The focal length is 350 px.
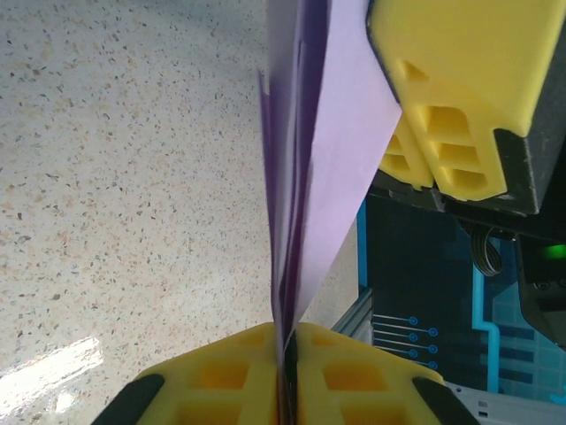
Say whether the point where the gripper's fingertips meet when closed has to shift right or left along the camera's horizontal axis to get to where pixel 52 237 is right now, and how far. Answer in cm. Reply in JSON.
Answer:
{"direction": "left", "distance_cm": 12.8}

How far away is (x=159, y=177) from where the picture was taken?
25.1cm

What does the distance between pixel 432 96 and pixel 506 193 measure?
0.036 meters

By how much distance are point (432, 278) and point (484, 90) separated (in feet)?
2.251

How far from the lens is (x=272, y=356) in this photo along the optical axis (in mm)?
70

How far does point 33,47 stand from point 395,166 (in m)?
0.193

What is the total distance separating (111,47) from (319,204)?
0.213m

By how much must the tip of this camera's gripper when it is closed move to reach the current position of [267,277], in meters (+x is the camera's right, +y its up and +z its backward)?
(-0.018, -0.038, -0.290)

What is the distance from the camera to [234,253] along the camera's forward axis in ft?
1.083

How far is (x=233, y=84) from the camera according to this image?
326 millimetres

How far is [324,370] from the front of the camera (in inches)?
2.57

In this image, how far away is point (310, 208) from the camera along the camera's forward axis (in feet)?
0.224

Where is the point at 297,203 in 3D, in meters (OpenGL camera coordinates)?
(0.003, 0.002, -0.067)

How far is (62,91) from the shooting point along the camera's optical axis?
190 mm

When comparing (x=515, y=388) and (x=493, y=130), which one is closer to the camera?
(x=493, y=130)

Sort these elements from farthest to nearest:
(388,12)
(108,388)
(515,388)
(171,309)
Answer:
(515,388) → (171,309) → (108,388) → (388,12)

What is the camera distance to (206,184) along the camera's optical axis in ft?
0.969

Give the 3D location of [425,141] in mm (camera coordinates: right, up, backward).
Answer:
(37, 18, -88)

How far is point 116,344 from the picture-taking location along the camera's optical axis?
0.221m

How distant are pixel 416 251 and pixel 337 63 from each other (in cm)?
68.2

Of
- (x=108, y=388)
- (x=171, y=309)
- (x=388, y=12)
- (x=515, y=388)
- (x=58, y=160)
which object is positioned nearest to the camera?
(x=388, y=12)

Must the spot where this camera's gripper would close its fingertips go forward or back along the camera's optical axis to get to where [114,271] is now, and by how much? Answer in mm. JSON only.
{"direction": "forward", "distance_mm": 127}

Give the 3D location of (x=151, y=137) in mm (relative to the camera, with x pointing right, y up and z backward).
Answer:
(-93, 53, -244)

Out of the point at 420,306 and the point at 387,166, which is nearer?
the point at 387,166

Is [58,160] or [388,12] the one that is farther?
[58,160]

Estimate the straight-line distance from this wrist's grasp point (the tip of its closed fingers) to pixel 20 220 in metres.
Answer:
0.160

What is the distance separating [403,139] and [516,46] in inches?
1.31
